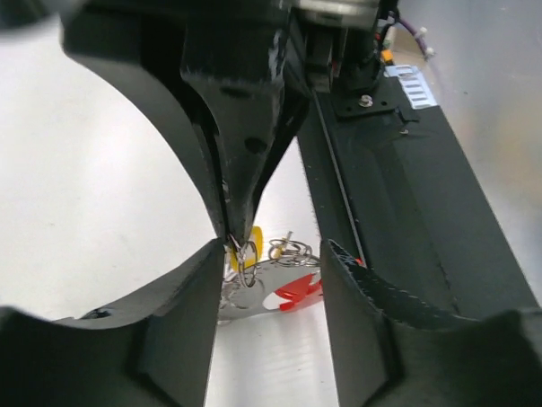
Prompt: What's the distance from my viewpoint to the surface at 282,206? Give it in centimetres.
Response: 35.0 centimetres from the camera.

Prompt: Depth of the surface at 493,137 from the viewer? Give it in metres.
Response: The surface at 493,137 sits about 0.374 metres away.

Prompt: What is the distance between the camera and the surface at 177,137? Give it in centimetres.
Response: It's 12.5 centimetres away.

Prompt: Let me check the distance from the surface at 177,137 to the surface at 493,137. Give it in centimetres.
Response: Just about 37.3 centimetres.

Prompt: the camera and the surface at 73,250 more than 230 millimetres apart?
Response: yes

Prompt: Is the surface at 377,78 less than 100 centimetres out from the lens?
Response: yes

